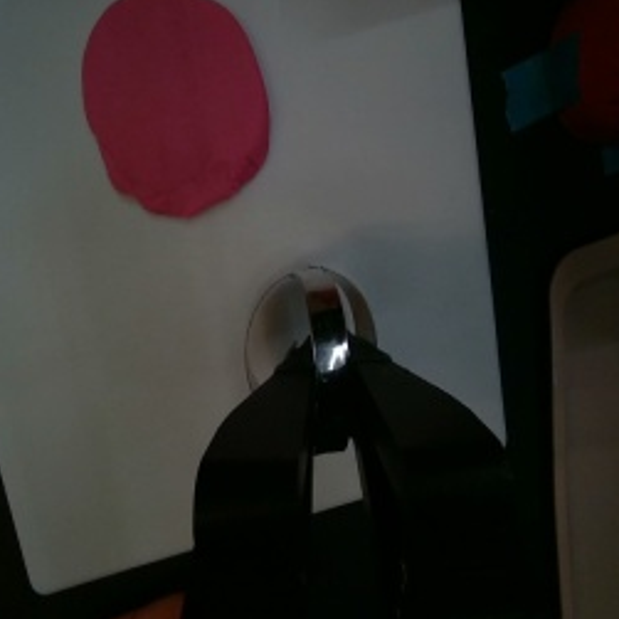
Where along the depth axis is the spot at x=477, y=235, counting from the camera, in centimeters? Looks like 21.0 cm.
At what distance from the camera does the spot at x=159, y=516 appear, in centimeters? Close to 21.3 cm.
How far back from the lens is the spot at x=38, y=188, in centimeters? 19.0 cm, roughly.
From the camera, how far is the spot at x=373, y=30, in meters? That's 0.195 m.
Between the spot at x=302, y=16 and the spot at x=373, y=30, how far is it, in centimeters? The distance is about 3.7 cm.
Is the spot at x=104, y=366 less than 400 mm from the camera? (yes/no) yes
